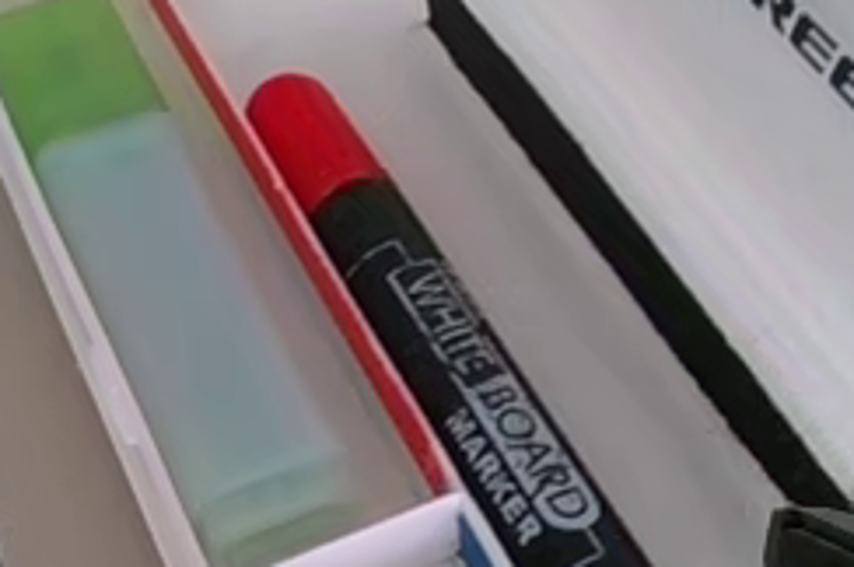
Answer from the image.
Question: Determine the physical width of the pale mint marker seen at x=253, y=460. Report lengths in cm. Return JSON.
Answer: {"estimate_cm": 2.4}

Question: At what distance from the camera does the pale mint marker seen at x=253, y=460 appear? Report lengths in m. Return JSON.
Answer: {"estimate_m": 0.200}

